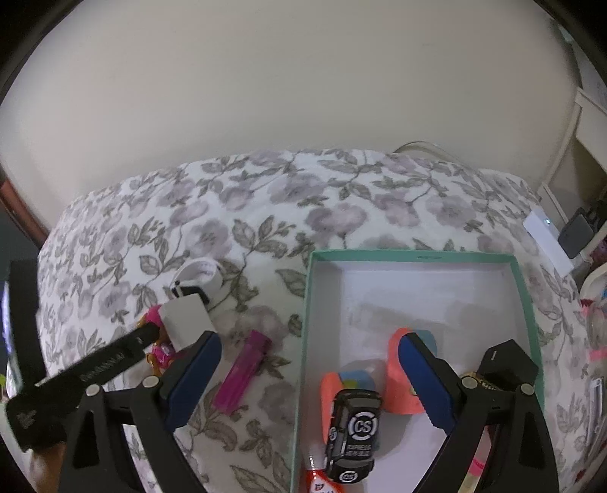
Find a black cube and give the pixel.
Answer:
(508, 364)

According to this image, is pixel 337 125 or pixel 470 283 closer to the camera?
pixel 470 283

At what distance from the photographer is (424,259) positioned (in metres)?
0.21

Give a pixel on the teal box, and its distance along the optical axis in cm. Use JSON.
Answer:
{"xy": [307, 334], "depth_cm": 18.4}

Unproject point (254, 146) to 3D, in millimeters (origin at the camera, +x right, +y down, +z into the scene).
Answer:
(-100, -226, 387)

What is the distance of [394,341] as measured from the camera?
0.17 m

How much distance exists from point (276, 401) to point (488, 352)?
0.20 m

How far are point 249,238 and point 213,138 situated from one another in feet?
0.88

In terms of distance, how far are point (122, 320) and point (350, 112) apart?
17.88 inches

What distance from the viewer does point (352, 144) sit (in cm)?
36.9

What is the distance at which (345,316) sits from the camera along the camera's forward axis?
0.20m

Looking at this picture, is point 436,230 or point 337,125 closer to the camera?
point 436,230

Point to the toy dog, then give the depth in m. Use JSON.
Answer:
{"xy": [159, 344], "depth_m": 0.180}

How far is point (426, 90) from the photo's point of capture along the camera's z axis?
257 mm

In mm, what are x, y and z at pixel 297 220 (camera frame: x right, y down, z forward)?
(-12, -56, 272)

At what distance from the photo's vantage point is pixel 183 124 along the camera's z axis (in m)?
0.34

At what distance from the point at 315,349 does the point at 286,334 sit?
0.03 meters

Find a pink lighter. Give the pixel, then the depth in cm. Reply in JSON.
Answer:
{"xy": [243, 376], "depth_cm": 17.8}

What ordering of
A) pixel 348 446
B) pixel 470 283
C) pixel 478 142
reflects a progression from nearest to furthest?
pixel 348 446
pixel 470 283
pixel 478 142

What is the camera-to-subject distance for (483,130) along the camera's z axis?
11.03 inches

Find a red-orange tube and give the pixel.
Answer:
[315,482]

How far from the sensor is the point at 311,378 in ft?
0.58

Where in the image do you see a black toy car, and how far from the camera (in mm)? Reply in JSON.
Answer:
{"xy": [353, 432], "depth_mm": 114}
